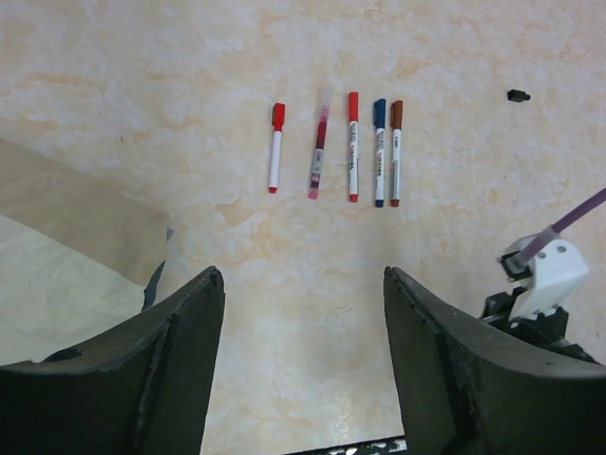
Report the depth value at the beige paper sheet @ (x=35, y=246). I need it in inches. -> around 13.5 in
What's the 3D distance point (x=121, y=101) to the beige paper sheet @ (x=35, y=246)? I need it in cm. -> around 17.1 cm
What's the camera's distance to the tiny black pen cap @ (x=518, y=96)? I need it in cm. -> around 59.5 cm
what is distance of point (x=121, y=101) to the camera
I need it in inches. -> around 16.6 in
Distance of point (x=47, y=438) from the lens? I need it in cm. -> around 5.4 cm
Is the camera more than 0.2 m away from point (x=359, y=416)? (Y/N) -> Y
